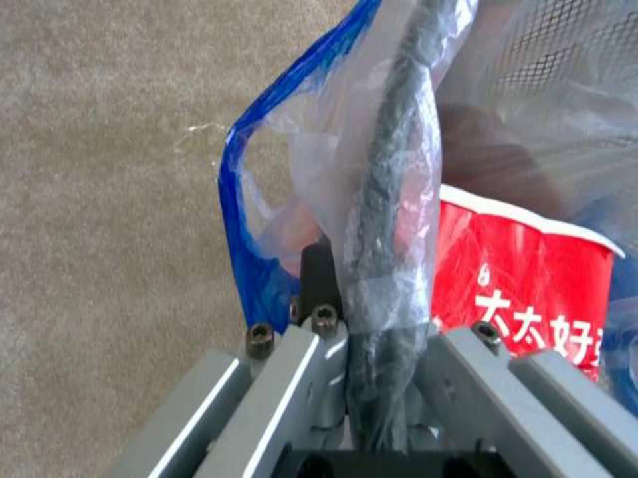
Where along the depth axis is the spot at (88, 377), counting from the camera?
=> 369mm
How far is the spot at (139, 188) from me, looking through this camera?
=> 411mm
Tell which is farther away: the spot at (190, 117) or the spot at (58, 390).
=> The spot at (190, 117)
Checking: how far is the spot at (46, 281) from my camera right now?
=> 368mm
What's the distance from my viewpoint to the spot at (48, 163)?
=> 383mm
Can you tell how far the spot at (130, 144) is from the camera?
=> 414mm
